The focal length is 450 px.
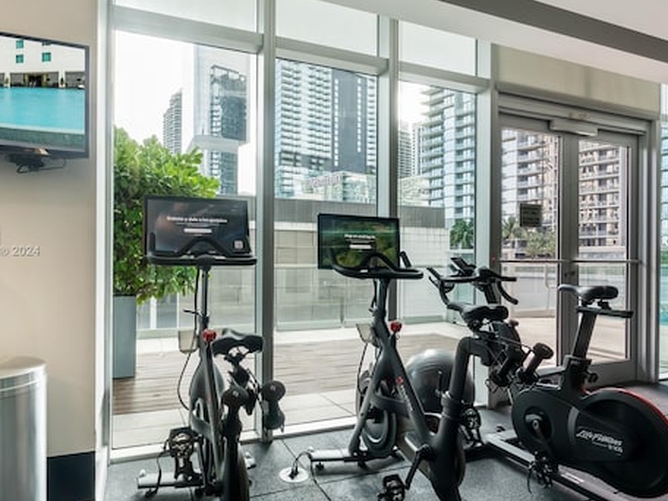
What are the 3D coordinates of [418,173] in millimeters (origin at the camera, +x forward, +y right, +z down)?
(3826, 715, -655)

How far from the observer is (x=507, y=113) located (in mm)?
4120

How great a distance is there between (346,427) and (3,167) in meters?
2.78

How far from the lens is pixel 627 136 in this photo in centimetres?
482

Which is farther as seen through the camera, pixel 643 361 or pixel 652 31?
pixel 643 361

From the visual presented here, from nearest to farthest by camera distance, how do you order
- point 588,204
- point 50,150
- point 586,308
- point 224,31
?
1. point 50,150
2. point 586,308
3. point 224,31
4. point 588,204

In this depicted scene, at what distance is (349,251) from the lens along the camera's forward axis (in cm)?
282

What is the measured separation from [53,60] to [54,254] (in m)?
0.91

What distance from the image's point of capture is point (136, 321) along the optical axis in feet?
10.8

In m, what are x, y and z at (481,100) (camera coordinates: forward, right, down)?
(3.99, 1.30, -1.33)

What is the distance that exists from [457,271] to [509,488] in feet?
4.38

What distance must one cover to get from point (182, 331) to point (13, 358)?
80 centimetres

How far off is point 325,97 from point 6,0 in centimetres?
208

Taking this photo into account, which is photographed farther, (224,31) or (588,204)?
(588,204)

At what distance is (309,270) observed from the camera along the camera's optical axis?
11.5 feet

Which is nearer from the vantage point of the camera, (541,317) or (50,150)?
(50,150)

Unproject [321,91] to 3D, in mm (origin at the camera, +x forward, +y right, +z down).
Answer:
(3515, -101, -1251)

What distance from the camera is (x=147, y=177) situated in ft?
10.2

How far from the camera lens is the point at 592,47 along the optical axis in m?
3.62

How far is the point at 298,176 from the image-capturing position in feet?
11.3

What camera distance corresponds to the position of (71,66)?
207 cm

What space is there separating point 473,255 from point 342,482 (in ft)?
7.50

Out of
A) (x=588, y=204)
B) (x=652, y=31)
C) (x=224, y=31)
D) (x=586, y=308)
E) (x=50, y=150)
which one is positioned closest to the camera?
(x=50, y=150)
